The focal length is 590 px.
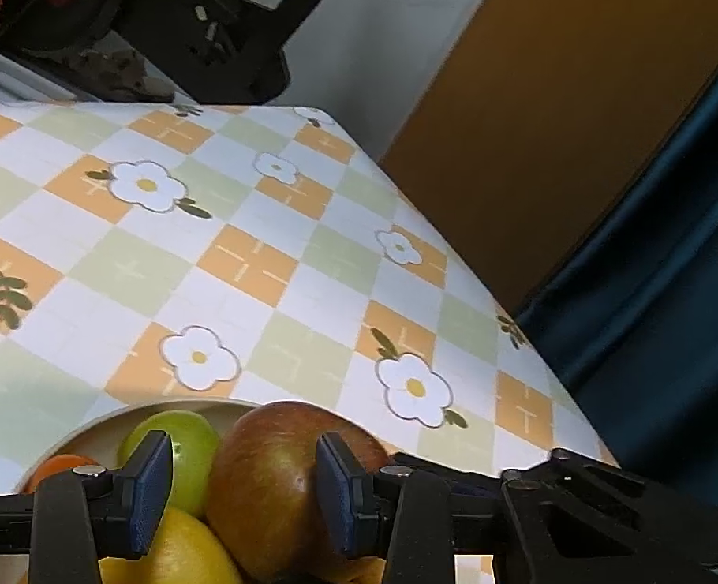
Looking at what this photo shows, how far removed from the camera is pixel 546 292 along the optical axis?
0.905 m

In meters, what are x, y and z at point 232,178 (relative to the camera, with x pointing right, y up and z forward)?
(-0.093, 0.085, 0.428)

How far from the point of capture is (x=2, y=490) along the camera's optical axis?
197 mm

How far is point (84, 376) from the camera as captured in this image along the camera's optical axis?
0.838 feet

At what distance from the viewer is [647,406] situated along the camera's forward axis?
630 millimetres

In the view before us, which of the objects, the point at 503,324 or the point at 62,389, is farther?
the point at 503,324

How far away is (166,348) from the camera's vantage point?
29.2cm

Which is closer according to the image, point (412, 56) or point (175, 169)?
point (175, 169)

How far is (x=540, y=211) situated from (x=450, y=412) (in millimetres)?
547

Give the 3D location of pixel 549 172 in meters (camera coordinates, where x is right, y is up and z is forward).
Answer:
(0.276, 0.167, 0.801)

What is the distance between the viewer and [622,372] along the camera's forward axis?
0.704 metres

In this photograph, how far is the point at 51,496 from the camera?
83mm

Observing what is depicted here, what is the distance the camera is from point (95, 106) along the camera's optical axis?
16.34 inches

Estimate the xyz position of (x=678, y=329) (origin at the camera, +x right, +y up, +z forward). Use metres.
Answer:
(0.384, -0.041, 0.627)

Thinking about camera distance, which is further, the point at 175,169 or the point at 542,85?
the point at 542,85

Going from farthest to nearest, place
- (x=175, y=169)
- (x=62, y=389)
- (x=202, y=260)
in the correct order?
(x=175, y=169) → (x=202, y=260) → (x=62, y=389)

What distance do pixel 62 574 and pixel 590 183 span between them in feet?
2.765

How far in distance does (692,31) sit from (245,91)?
0.841 meters

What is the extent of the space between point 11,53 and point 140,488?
1387mm

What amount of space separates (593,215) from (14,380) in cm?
78.7

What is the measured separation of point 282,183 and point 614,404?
502mm

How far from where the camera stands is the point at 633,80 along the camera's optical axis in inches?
27.50

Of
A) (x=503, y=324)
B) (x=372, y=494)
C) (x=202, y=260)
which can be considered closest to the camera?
(x=372, y=494)
